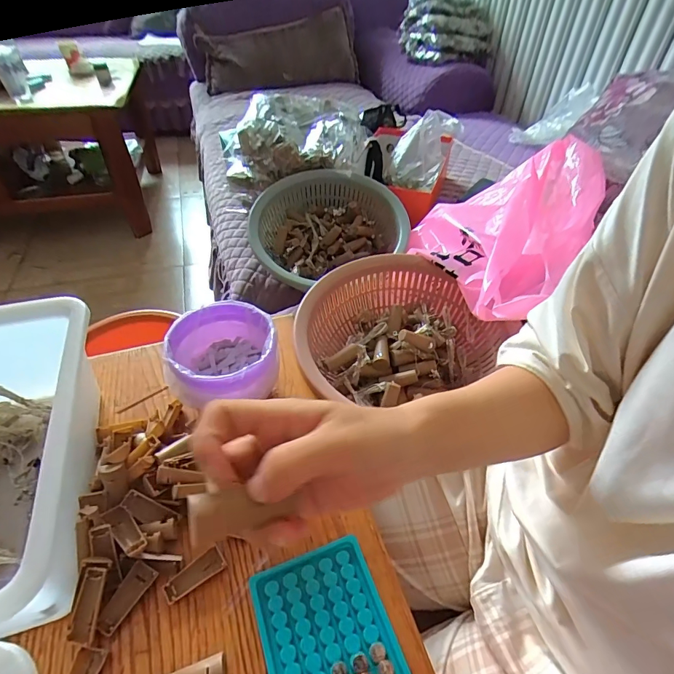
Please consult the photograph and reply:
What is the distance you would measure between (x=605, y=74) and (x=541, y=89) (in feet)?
0.784

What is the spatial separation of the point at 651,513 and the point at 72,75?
198.1 centimetres

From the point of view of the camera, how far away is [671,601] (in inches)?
9.04

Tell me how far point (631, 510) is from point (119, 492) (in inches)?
15.45

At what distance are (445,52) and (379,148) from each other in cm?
61.7

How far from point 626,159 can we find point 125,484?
2.577 ft

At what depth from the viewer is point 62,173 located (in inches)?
59.54

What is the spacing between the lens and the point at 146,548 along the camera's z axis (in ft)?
1.112

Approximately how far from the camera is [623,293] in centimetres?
25.5

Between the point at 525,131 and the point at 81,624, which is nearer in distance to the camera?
the point at 81,624

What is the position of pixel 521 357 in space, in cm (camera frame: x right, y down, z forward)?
(15.1, 1.6, 33.5)

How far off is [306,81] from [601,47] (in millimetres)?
829

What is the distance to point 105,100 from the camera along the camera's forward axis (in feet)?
4.868

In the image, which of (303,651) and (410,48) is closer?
(303,651)

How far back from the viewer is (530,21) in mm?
1206

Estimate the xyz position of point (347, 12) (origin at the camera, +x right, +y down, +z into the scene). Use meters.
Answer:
(0.033, -1.026, 1.293)

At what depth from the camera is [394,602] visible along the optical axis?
328 mm

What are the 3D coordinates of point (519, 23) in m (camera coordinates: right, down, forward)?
(0.549, -0.943, 1.233)

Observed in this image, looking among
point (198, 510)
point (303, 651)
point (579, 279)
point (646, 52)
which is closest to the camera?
point (198, 510)

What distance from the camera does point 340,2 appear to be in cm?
120.8

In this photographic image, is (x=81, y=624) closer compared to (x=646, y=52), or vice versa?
(x=81, y=624)

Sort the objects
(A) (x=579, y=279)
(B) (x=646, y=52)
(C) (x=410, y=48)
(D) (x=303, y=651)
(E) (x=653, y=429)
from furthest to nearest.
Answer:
(C) (x=410, y=48)
(B) (x=646, y=52)
(D) (x=303, y=651)
(A) (x=579, y=279)
(E) (x=653, y=429)

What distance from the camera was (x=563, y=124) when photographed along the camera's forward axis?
1.080 metres
